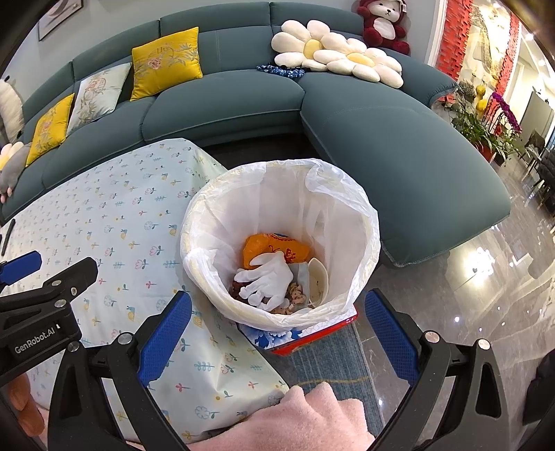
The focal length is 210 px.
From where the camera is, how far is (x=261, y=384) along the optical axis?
228mm

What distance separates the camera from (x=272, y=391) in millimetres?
228

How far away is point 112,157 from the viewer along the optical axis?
683 millimetres

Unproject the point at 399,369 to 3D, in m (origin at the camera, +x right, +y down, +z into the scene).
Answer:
(0.050, 0.056, 0.066)

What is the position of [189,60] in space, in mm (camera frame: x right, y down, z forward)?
(-466, -901, 780)

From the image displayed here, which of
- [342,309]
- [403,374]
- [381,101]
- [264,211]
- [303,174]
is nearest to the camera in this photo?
[403,374]

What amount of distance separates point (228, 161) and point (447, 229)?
1007mm

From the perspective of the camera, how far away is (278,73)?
0.834m

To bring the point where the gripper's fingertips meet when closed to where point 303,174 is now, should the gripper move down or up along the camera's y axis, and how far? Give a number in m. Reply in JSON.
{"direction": "up", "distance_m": 0.131}

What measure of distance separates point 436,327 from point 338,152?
2.425 ft

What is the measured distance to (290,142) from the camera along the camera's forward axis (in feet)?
3.780

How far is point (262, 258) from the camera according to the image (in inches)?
16.59

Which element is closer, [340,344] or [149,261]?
[149,261]

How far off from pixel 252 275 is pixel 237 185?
0.174m

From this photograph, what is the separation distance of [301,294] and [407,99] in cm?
100.8

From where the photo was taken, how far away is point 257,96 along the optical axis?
743mm

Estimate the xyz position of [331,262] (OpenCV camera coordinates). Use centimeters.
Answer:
(9.4, 5.2, 37.5)

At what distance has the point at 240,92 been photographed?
2.411 feet

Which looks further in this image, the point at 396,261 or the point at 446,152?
the point at 446,152

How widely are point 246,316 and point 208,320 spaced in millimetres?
72

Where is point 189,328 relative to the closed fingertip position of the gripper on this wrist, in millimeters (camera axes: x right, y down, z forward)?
(-102, 72, 84)

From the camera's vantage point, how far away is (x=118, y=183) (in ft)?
1.172

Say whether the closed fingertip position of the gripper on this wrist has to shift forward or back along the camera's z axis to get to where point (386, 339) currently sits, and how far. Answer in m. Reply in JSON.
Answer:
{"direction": "back", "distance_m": 0.048}

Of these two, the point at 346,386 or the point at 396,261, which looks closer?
the point at 396,261

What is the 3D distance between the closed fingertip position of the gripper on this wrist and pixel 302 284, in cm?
26.3

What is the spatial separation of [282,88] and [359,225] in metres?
0.773

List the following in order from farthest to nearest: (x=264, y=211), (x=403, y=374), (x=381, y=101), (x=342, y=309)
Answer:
(x=381, y=101)
(x=264, y=211)
(x=342, y=309)
(x=403, y=374)
